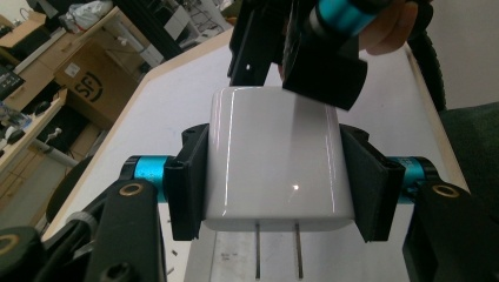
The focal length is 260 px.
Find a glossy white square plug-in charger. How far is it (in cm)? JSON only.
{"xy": [278, 187], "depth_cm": 8.4}
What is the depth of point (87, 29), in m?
1.919
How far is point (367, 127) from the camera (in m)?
0.217
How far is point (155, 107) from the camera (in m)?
0.480
